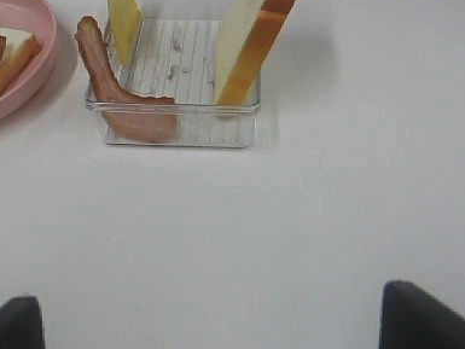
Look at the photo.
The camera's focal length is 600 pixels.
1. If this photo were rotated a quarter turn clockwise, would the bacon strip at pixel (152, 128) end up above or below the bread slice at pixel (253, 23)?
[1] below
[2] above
2
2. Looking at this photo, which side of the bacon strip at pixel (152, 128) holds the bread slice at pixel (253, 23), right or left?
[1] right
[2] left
1
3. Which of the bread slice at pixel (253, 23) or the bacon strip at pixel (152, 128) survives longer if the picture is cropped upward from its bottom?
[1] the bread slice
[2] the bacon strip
1
